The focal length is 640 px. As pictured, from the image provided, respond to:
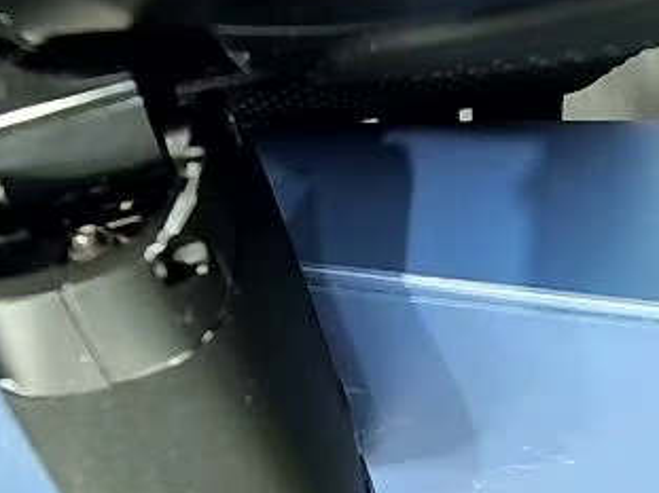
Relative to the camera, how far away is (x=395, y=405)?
9.5cm

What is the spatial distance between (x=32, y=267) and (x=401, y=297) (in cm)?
4.4

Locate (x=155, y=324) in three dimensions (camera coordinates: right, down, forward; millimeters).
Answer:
(-15, 7, 55)

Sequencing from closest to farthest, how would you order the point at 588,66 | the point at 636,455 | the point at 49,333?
the point at 49,333 → the point at 588,66 → the point at 636,455

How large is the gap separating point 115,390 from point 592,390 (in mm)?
68

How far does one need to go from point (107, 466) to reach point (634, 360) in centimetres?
6.9

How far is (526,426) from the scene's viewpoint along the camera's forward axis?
0.322 feet

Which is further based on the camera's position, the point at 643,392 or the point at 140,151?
the point at 643,392

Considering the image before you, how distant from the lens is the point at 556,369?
9.0 cm

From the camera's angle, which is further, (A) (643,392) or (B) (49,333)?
(A) (643,392)

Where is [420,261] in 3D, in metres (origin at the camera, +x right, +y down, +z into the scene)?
(0.012, 0.002, 0.085)

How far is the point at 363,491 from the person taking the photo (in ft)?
0.261

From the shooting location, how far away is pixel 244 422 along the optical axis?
0.062 m

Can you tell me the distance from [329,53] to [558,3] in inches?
0.80

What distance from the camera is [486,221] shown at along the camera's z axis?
0.290ft

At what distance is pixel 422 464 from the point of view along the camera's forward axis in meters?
0.105

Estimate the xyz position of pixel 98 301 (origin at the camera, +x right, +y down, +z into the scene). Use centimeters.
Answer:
(-1.9, 0.5, 5.3)

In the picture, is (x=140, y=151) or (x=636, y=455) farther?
(x=636, y=455)

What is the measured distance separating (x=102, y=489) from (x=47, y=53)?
4.1 centimetres

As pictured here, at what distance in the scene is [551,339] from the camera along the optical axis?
0.282 feet

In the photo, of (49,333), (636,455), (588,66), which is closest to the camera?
(49,333)

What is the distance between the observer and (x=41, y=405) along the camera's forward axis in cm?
5.7
